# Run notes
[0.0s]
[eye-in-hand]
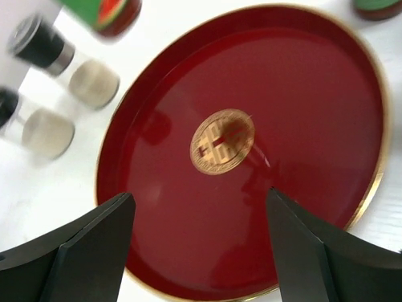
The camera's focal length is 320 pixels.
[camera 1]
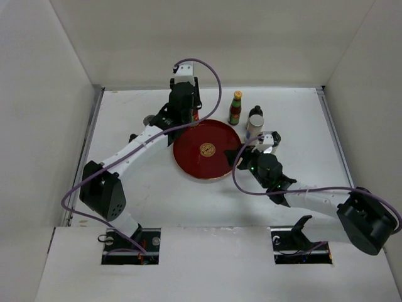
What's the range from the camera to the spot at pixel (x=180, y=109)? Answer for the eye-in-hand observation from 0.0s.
14.5 inches

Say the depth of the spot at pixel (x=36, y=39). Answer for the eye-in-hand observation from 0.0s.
14.3 inches

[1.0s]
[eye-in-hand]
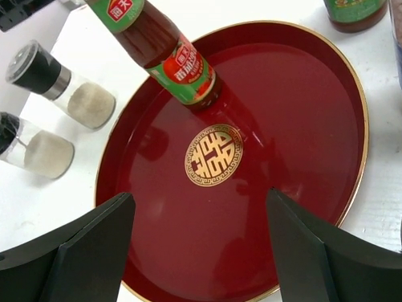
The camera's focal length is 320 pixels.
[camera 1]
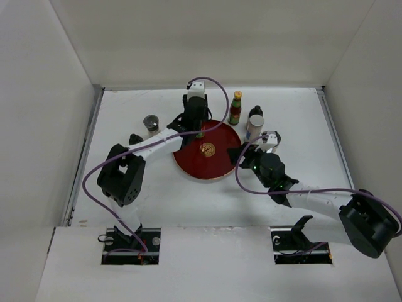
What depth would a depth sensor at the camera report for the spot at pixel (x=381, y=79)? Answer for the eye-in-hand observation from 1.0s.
10.4 inches

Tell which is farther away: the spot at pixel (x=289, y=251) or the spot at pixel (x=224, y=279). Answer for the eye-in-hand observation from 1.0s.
the spot at pixel (x=224, y=279)

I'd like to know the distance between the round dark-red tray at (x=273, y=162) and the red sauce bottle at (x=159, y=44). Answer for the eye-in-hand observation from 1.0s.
5.8 inches

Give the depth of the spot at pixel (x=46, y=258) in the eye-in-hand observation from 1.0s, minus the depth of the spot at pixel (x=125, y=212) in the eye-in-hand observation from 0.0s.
-2.4 inches

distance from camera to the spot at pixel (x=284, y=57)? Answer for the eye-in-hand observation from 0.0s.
12.5 inches

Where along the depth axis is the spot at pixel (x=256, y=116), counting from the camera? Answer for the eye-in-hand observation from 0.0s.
12.1 inches

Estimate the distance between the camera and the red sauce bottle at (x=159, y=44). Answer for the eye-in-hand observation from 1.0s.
11.2 inches

